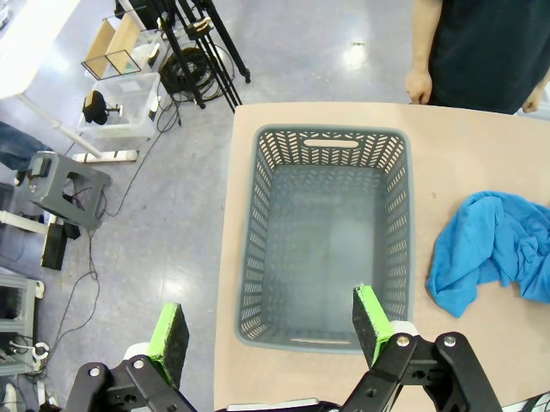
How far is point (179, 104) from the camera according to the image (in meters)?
1.687

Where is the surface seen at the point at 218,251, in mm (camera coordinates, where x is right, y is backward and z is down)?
(-260, -1432, 193)

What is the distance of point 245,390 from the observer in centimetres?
46.7

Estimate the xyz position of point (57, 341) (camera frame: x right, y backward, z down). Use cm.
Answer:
(-132.0, -143.7, 79.9)

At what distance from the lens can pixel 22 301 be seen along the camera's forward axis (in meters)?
1.353

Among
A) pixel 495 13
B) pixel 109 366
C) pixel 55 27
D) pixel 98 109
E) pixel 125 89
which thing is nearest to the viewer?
pixel 495 13

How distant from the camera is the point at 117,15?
1.578 meters

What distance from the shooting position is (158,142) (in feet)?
5.384

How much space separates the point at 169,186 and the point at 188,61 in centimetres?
82.5

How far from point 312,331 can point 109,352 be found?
56.47 inches

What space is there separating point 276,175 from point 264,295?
0.686 ft

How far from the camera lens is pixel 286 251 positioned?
20.16 inches

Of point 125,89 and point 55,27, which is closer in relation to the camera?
point 55,27

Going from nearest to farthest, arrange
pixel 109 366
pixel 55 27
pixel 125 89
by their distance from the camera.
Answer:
pixel 55 27
pixel 109 366
pixel 125 89

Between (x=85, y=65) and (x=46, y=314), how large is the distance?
5.088ft

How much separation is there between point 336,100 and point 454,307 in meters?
1.326

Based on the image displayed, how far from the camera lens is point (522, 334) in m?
0.411

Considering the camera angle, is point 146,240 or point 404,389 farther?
point 146,240

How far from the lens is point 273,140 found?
0.469 metres

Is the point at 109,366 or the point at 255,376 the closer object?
the point at 255,376

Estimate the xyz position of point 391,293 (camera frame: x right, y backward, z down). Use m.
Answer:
(0.178, -0.438, 0.128)

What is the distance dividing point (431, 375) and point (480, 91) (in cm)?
76.8

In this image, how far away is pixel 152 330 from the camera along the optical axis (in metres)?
1.380
